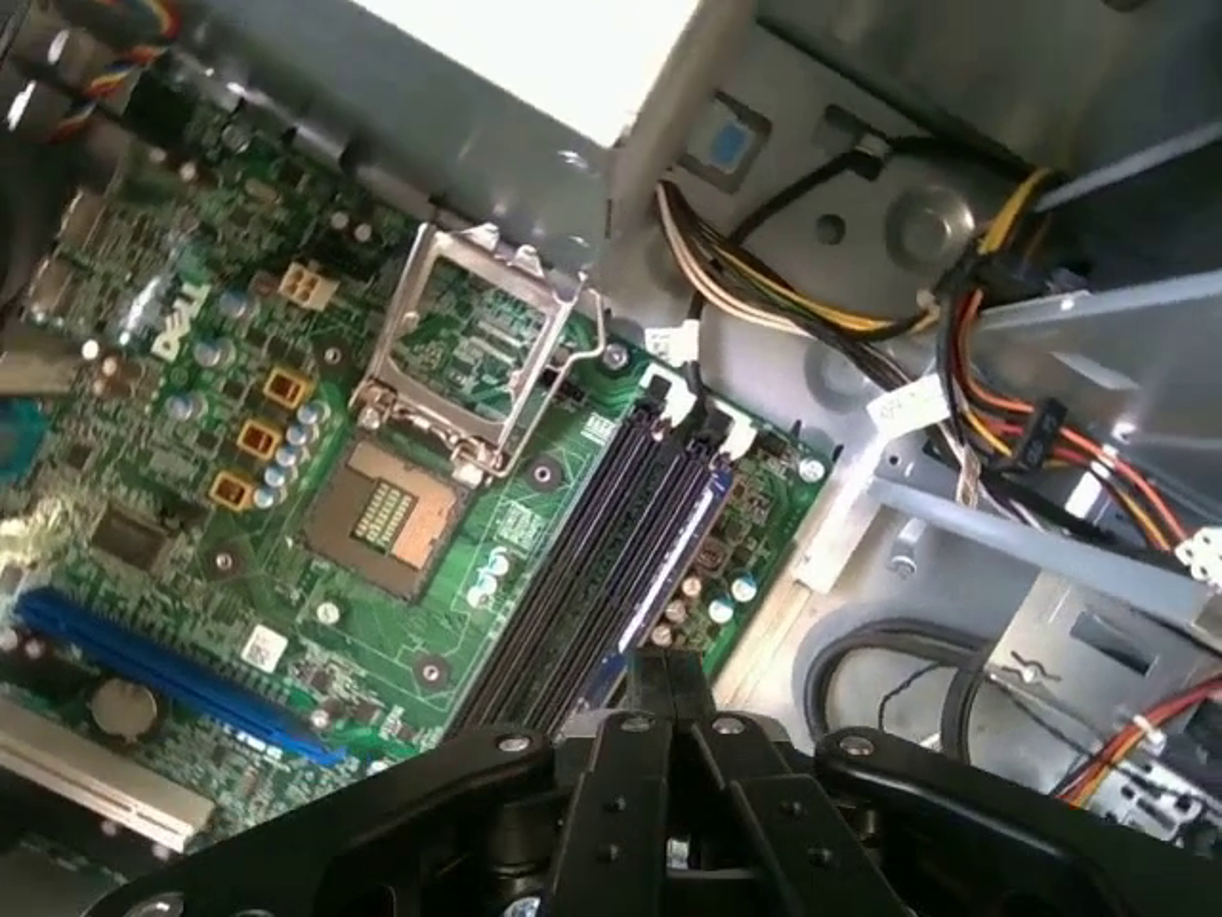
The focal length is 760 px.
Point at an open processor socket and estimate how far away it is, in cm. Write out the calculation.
Pixel: (380, 511)
Endpoints: (325, 487), (443, 549)
Size in pixels = √((443 - 325)² + (549 - 487)²) = 133 px
Real size ≈ 4.2 cm
Depth = focal length · real size / size in pixels = 760 · 4.2 / 133 = 24.0 cm
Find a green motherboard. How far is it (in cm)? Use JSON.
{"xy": [210, 459], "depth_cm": 23.7}
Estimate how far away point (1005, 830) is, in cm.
8.9
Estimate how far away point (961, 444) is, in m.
0.214
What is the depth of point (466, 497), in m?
0.238
